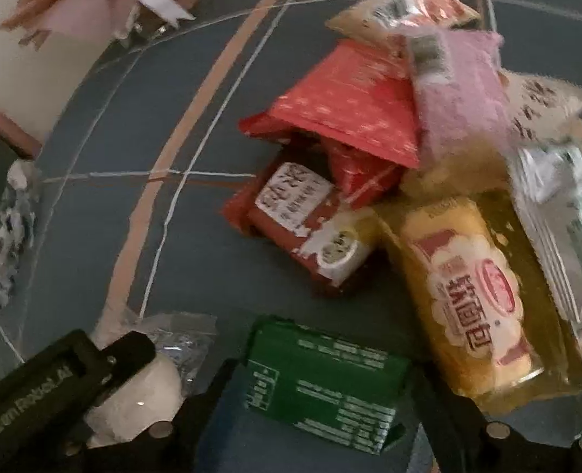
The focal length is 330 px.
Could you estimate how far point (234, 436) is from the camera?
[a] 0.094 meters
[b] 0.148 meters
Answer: b
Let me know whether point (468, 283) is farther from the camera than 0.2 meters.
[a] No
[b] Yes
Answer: a
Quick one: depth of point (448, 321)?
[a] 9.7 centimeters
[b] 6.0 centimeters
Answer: a
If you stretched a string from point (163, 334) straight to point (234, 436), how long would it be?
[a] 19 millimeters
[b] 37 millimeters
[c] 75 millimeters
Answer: c
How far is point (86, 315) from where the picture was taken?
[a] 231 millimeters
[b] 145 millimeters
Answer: a
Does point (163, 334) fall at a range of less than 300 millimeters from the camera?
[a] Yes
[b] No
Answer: a
